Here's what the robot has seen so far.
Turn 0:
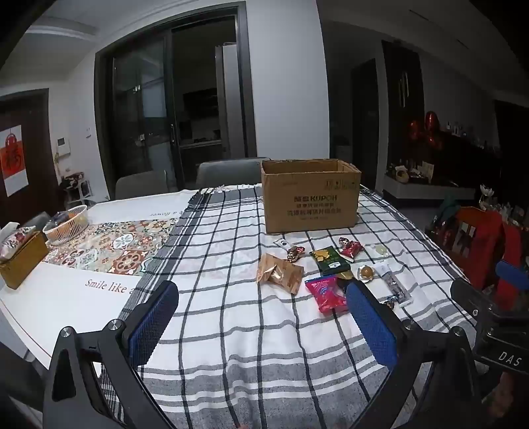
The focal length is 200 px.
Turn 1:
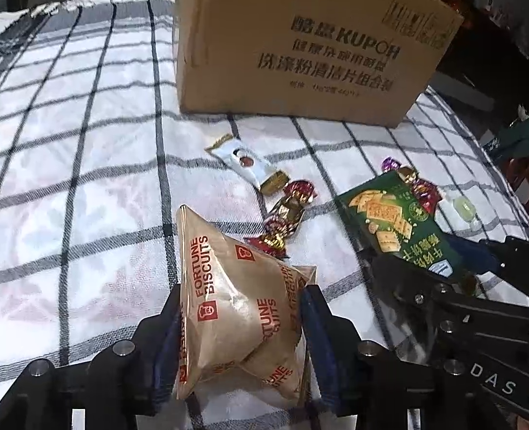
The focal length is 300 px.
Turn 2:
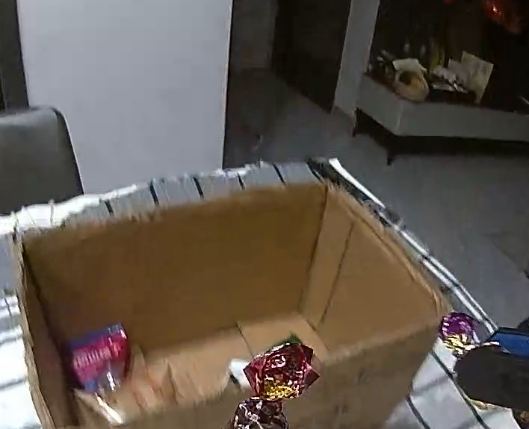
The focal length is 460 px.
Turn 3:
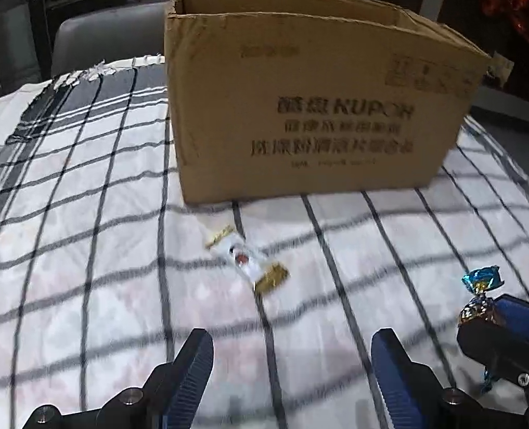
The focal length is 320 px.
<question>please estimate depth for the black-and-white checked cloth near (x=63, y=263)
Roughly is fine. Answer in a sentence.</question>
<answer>Its depth is about 21 centimeters.</answer>
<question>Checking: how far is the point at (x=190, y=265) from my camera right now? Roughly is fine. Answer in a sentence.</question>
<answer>That's 21 centimeters.</answer>
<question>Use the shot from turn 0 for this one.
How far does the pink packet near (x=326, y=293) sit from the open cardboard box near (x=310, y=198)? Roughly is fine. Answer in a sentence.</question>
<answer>It comes to 24 centimeters.</answer>
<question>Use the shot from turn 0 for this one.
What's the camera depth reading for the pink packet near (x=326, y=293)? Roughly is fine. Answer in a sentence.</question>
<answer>It's 28 centimeters away.</answer>
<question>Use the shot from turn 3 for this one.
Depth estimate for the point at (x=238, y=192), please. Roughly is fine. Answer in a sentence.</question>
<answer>I'd estimate 25 centimeters.</answer>
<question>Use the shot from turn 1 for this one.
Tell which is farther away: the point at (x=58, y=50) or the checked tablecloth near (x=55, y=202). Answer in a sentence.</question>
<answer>The point at (x=58, y=50) is deeper.</answer>
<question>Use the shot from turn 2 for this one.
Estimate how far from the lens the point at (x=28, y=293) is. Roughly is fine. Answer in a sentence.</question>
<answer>The camera is 24 centimeters from the point at (x=28, y=293).</answer>
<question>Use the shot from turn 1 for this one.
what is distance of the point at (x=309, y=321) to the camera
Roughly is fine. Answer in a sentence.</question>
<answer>The camera is 10 centimeters from the point at (x=309, y=321).</answer>
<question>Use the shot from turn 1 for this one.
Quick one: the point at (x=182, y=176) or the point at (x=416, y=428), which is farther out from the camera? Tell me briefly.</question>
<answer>The point at (x=182, y=176), by depth.</answer>
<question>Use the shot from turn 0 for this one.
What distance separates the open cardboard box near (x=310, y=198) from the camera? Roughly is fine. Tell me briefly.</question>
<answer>Somewhere near 45 centimeters.</answer>
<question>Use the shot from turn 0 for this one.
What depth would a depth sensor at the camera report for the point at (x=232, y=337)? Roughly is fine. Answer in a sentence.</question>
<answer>It's about 25 centimeters away.</answer>
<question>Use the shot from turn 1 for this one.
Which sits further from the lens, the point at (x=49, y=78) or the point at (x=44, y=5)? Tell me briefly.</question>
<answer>The point at (x=44, y=5), I'd say.</answer>
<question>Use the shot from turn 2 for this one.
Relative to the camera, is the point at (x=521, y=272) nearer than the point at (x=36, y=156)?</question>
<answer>no</answer>
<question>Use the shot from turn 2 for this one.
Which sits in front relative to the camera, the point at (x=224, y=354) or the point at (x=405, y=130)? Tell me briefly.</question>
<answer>Looks like the point at (x=224, y=354).</answer>
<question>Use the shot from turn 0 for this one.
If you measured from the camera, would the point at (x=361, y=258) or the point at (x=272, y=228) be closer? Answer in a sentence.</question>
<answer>The point at (x=361, y=258) is nearer the lens.</answer>
